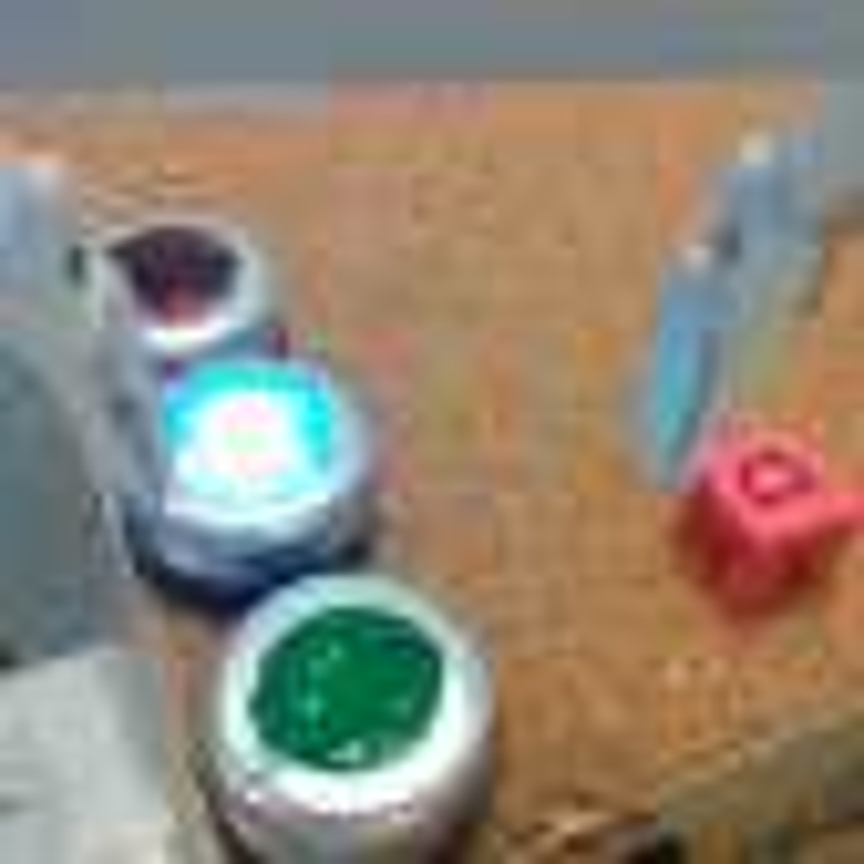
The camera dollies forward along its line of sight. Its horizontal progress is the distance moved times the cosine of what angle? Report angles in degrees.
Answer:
47
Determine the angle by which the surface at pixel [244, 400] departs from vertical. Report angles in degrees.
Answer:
82
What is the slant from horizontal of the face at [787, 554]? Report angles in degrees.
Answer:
86
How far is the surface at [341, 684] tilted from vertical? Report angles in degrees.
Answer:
87
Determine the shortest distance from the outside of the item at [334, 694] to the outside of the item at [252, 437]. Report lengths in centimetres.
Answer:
3.5
